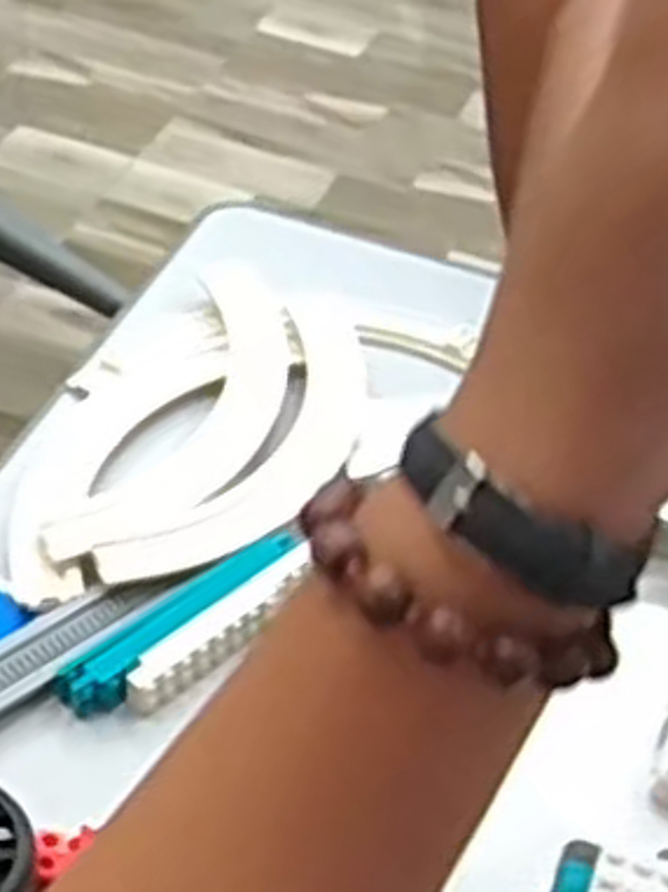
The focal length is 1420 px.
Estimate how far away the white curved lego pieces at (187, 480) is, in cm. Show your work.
Edge pixels: (323, 304), (33, 608)
True span ≈ 16.8 cm
Span in pixels = √((323 − 33)² + (608 − 304)²) = 420 px
Distance = focal length × true span ÷ span in pixels = 1420 × 16.8 ÷ 420 = 56.8 cm
